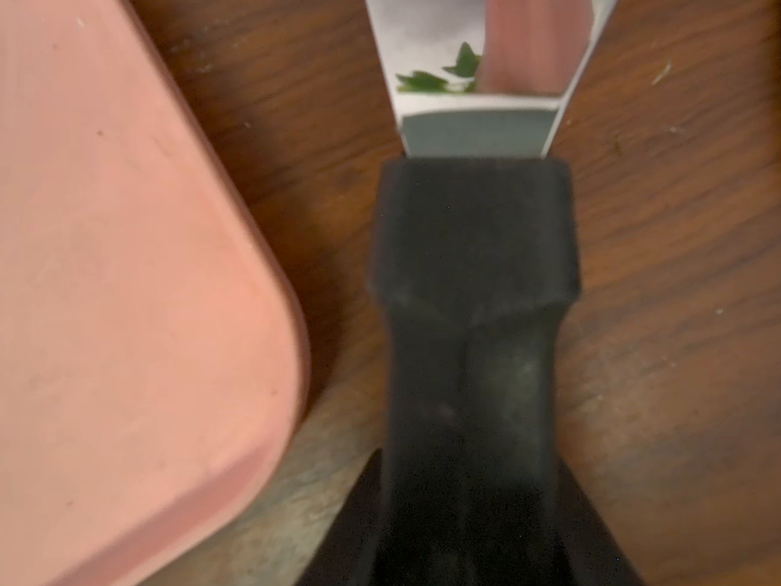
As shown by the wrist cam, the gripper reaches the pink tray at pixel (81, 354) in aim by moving up.
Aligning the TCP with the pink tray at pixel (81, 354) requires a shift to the left.
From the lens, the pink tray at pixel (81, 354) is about 0.10 m away.
